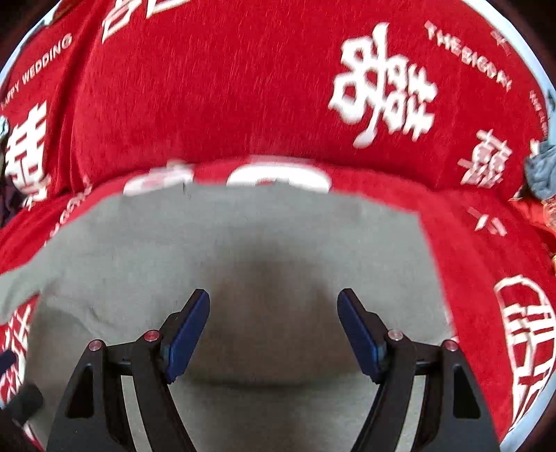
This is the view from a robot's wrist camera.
Along the camera's viewing axis, the spot at column 405, row 82 is 21.3 centimeters out.
Along the camera's viewing axis, the spot at column 307, row 312 is 14.9 centimeters out.
Along the camera's viewing axis, the spot at column 204, row 403 is 10.0 centimeters out.
Along the camera's viewing axis, the spot at column 157, row 264 is 17.6 centimeters out.
